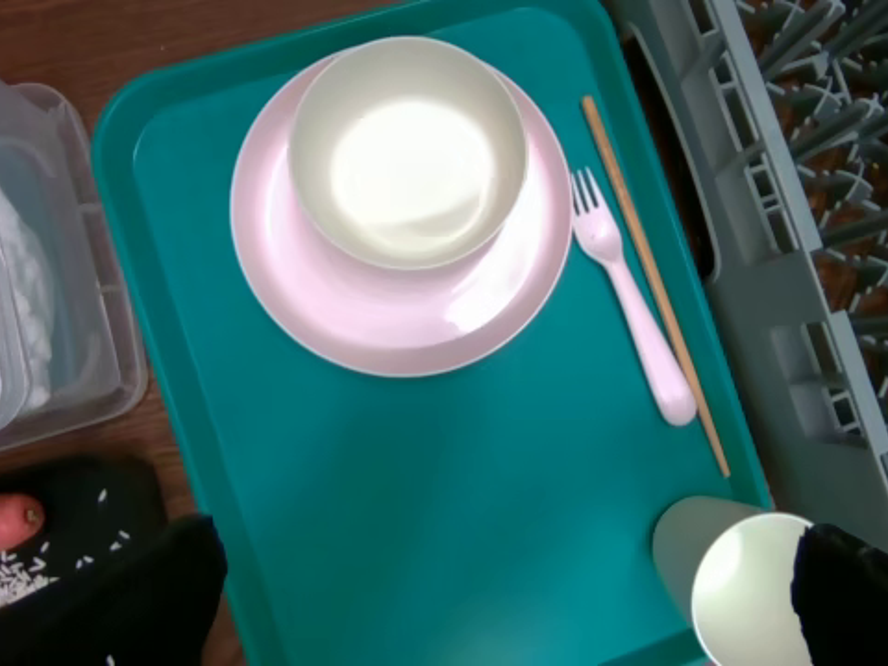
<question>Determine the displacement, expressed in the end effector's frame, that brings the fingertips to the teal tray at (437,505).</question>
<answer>0.041 m to the left / 0.167 m down / 0.194 m forward</answer>
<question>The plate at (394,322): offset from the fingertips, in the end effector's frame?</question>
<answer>0.065 m to the left / 0.071 m down / 0.237 m forward</answer>
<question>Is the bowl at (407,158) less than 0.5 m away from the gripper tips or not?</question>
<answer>yes</answer>
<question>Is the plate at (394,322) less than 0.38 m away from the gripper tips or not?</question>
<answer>yes</answer>
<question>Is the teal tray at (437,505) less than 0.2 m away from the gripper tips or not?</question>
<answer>no</answer>
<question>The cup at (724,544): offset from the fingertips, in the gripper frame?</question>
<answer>0.098 m to the right / 0.133 m down / 0.132 m forward</answer>
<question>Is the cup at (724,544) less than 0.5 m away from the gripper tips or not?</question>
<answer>yes</answer>
